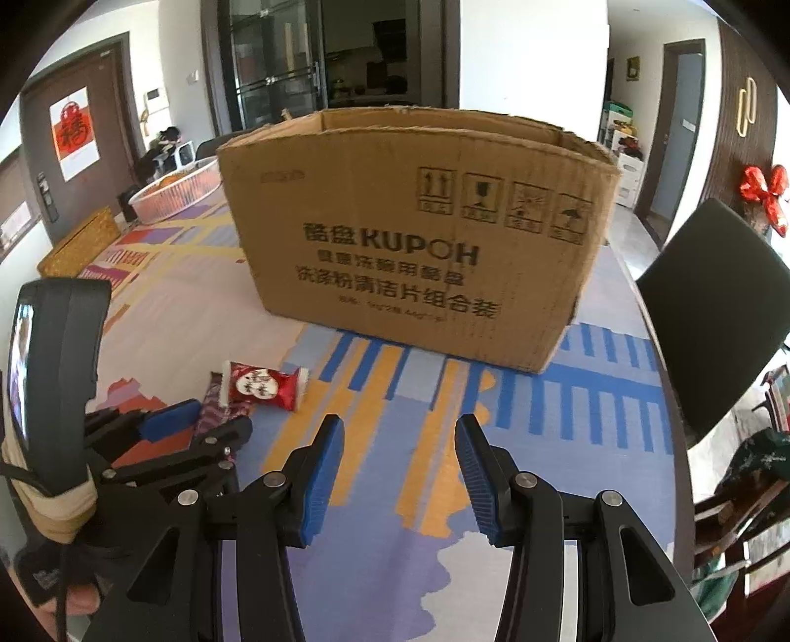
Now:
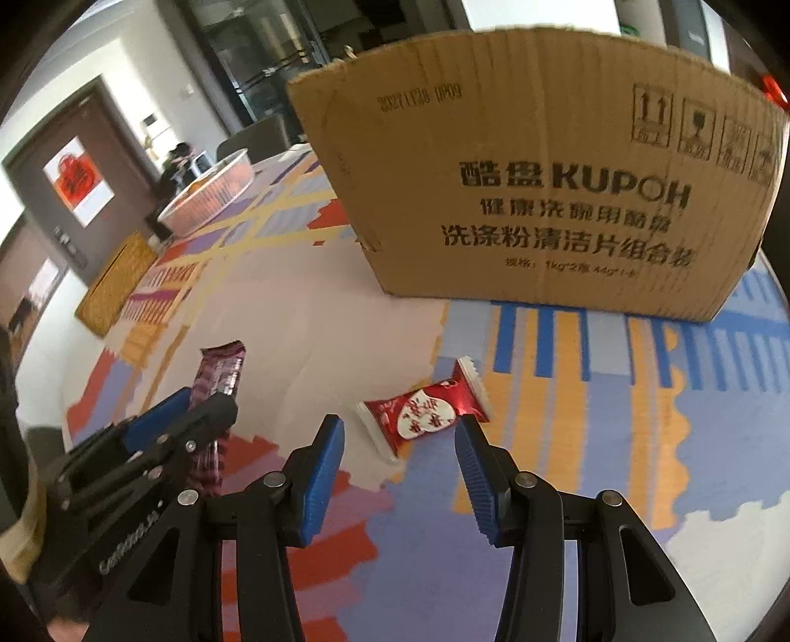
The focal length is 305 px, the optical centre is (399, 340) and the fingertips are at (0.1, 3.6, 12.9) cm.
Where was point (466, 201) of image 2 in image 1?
[309, 250]
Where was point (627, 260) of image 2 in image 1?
[432, 307]
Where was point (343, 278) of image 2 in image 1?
[243, 293]
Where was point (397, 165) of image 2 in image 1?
[269, 220]
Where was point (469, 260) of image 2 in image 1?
[316, 294]
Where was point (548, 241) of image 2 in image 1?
[366, 286]
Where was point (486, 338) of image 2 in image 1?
[322, 355]
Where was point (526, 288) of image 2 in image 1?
[359, 322]
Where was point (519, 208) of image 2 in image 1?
[342, 259]
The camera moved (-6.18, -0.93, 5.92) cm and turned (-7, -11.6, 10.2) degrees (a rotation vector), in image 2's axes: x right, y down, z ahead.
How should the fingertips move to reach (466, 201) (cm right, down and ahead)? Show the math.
Same point in image 1: (309, 250)
Lens distortion: too large to triangulate
Depth by eye ≈ 12.4 cm
Right of the camera ≈ 3.0 cm
Down from the camera ≈ -6.2 cm
Offset = (right, down, depth) - fingertips = (3.0, -6.2, 12.4) - (0.1, 3.6, 12.9) = (2.9, -9.8, -0.5) cm
Between the fingers? no
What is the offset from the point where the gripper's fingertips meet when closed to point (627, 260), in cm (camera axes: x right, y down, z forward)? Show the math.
Same point in image 1: (432, 307)
Lens distortion: too large to triangulate
Depth by eye ≈ 11.6 cm
Right of the camera ≈ 11.3 cm
Down from the camera ≈ -3.9 cm
Offset = (right, down, depth) - fingertips = (11.3, -3.9, 11.6) - (0.1, 3.6, 12.9) = (11.2, -7.5, -1.3) cm
Between the fingers? no
